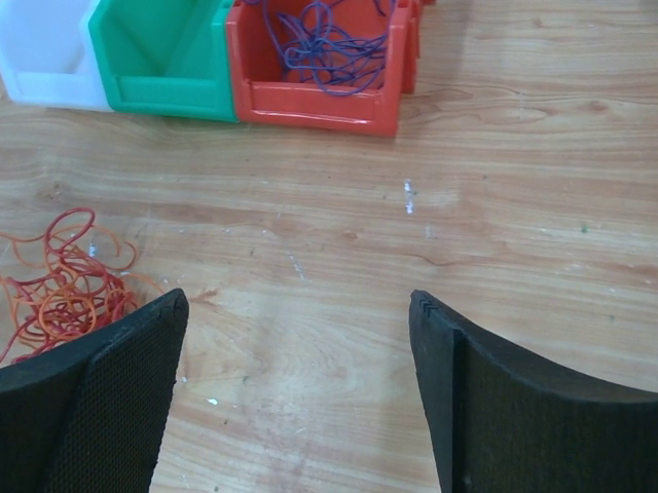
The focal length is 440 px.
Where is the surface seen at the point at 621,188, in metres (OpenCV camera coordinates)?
(0.178, -0.035, 0.271)

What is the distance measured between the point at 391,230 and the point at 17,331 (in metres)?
0.292

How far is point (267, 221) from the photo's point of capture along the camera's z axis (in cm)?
32.2

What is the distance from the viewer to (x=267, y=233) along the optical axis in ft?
1.044

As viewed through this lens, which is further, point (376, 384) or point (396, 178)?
point (396, 178)

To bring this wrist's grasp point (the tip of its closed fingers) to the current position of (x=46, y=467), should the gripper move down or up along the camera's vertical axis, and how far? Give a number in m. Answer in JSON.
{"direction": "down", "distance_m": 0.017}

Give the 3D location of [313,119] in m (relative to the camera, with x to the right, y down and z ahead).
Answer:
(-0.011, -0.088, 0.304)

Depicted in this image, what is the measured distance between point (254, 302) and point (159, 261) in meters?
0.088

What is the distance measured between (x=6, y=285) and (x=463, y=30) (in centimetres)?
42.4

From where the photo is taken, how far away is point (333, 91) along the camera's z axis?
0.953ft

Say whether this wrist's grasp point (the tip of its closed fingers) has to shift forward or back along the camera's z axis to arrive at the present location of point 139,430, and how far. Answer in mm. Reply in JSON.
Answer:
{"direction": "back", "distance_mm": 43}

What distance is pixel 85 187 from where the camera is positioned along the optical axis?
0.378 meters

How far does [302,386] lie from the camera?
27.4cm

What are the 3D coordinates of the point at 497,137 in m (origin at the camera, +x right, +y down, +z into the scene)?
(0.114, -0.074, 0.302)

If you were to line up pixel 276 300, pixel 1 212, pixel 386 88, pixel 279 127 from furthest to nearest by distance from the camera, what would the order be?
1. pixel 1 212
2. pixel 279 127
3. pixel 276 300
4. pixel 386 88

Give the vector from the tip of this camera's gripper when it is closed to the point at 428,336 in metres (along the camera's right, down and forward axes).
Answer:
(0.038, 0.006, -0.025)

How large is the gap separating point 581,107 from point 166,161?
1.027ft

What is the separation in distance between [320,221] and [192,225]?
102mm

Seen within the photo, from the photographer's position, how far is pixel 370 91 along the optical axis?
0.285 m

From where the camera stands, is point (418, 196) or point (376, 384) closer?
point (376, 384)

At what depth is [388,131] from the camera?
0.963 feet

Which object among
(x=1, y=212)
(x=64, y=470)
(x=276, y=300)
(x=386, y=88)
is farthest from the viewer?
(x=1, y=212)

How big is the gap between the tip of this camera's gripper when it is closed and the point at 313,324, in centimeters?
14.1

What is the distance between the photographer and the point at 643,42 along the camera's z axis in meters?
0.301

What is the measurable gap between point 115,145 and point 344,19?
0.749 ft

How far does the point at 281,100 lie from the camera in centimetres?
30.7

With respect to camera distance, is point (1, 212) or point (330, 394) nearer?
point (330, 394)
